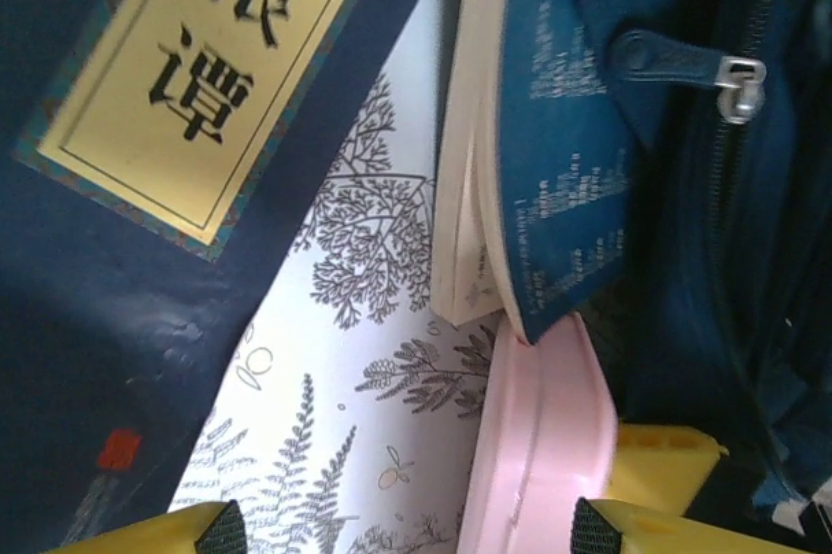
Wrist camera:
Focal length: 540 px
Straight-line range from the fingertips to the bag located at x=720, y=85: 144 millimetres.
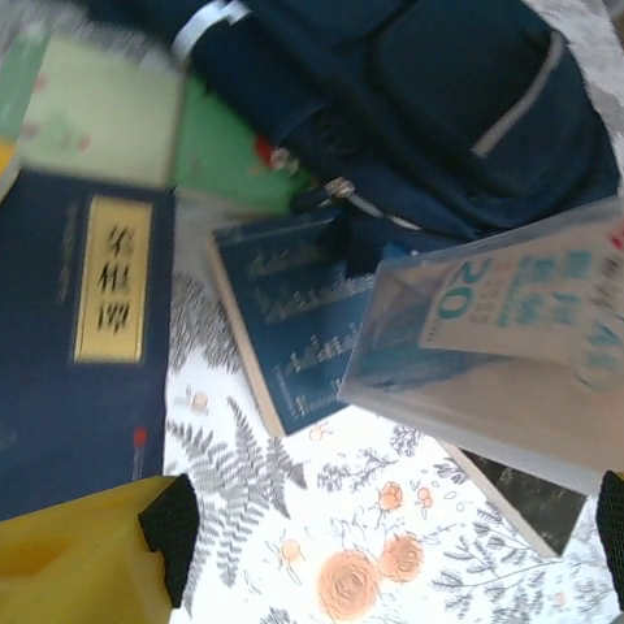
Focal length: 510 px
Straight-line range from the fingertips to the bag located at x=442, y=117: 297 millimetres.
